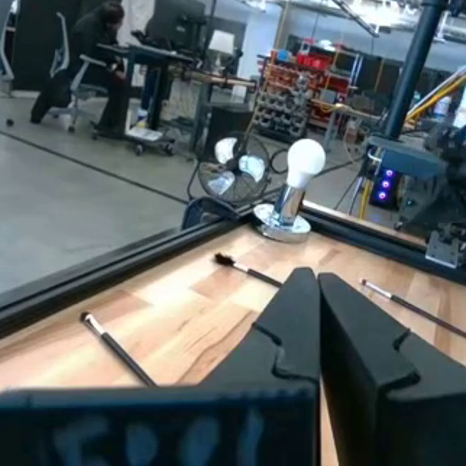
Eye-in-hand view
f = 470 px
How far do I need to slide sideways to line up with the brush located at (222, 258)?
66 millimetres left
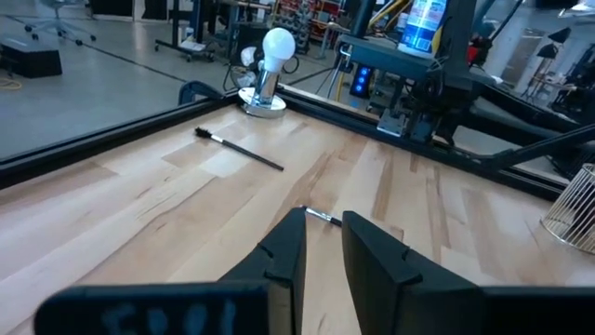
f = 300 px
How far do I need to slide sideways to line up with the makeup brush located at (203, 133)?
156 millimetres left
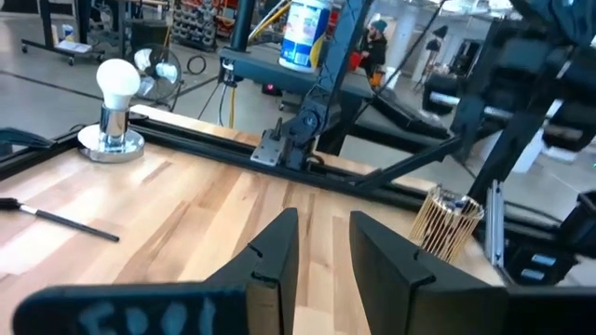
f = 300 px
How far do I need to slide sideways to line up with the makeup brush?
352 millimetres left
